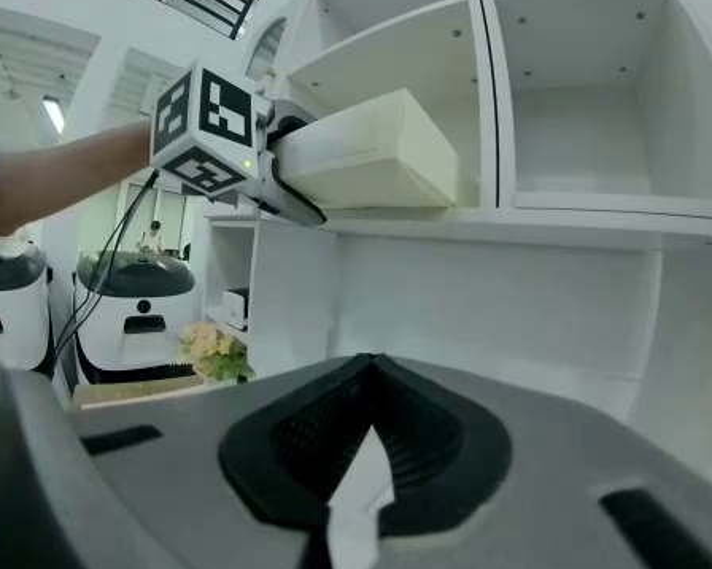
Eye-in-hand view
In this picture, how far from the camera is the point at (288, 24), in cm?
37.3 centimeters
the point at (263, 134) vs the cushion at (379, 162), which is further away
The point at (263, 134)
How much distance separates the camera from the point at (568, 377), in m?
0.336 meters
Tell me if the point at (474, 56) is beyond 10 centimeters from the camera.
Yes
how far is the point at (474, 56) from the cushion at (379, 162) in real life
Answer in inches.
13.9 inches
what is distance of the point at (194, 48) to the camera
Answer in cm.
109.0 centimeters
